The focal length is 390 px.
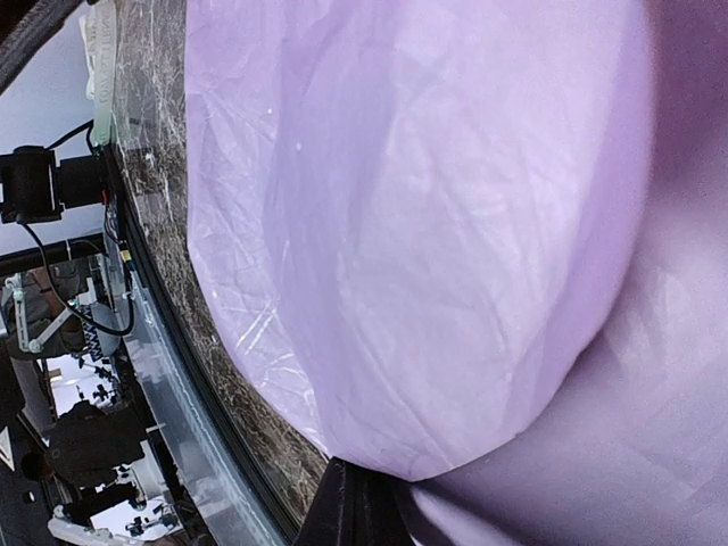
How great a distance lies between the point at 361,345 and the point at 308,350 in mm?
26

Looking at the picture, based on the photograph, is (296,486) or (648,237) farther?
(296,486)

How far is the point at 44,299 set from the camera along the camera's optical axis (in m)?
1.09

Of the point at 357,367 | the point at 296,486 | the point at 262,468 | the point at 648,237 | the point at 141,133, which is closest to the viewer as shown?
the point at 648,237

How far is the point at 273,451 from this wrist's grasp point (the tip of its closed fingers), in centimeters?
8.6

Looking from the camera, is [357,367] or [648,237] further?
[357,367]

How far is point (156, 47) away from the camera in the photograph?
18.8cm

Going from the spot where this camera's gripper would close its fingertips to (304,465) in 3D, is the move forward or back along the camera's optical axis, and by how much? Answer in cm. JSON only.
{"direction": "forward", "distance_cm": 4.8}

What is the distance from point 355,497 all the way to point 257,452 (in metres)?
0.13

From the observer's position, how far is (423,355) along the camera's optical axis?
68mm

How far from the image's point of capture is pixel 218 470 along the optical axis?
263mm

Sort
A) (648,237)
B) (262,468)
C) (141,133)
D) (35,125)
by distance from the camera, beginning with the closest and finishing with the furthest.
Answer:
1. (648,237)
2. (262,468)
3. (141,133)
4. (35,125)

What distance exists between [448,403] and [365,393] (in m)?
0.02

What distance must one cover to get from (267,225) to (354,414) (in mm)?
55

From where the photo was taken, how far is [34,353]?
3.770 feet

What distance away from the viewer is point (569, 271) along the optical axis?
0.05m

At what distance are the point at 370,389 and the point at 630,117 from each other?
0.07 meters

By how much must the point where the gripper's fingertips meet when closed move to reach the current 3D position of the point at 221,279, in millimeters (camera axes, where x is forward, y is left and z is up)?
(27, 43, 50)

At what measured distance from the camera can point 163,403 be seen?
1.412ft

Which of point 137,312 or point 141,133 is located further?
point 137,312

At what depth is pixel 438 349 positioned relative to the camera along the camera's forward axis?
66 millimetres

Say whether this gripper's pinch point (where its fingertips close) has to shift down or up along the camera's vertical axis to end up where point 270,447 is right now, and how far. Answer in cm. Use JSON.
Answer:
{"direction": "down", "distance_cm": 2.9}

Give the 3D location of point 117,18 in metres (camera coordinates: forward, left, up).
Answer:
(0.297, 0.248, 0.268)

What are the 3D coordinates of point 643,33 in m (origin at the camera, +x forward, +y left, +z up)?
(0.033, -0.036, 0.030)

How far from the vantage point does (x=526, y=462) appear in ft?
0.20

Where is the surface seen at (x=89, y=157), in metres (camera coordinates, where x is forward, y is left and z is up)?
(0.383, 0.320, 0.141)

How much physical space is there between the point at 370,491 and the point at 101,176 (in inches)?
18.27
